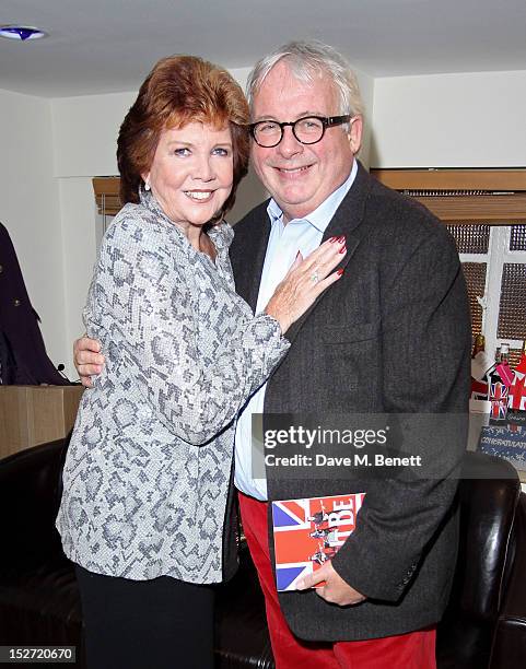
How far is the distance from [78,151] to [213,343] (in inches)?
100

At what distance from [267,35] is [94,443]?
1398 millimetres

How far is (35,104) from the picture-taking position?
3.36 metres

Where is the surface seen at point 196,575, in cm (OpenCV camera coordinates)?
(-12, 42, 126)

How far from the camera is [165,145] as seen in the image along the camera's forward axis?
4.04 ft

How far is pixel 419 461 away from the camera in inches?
46.8

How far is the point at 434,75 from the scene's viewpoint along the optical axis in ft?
8.85

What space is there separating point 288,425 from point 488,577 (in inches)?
42.9

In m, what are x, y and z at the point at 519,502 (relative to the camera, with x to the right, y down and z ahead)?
(0.74, 0.48, 2.08)

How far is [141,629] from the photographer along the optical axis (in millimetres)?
1274

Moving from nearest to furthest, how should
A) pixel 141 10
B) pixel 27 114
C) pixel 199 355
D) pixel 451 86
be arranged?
pixel 199 355 → pixel 141 10 → pixel 451 86 → pixel 27 114

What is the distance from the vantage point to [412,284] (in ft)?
3.76

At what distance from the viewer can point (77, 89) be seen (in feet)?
10.3

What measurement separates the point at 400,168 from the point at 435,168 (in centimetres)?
14

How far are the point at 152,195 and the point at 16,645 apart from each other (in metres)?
1.64

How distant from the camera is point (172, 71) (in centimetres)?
120

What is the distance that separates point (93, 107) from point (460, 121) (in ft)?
5.46

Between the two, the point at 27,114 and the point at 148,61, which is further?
the point at 27,114

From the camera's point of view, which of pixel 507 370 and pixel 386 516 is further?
pixel 507 370

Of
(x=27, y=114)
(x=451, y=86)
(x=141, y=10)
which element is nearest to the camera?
(x=141, y=10)

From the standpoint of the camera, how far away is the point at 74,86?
121 inches

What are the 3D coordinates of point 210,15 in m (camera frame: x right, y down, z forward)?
(-0.13, -0.81, 1.85)
